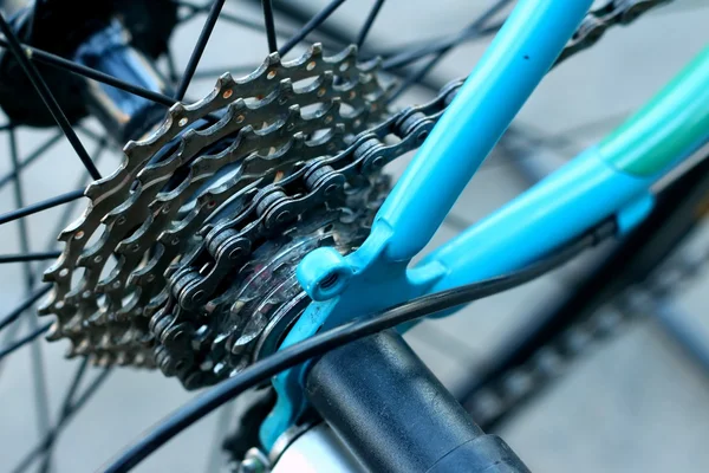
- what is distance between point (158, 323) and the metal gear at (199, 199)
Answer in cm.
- It's about 3.4 cm.
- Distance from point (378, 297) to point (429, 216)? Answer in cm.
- Roughly 2.7 cm.
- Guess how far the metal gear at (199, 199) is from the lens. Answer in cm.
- Approximately 30.5 cm.
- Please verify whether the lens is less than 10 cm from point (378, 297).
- no
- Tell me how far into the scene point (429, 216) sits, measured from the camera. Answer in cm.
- Point (429, 216) sits about 29.8 cm away.
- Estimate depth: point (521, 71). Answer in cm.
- Its depth is about 29.0 cm.
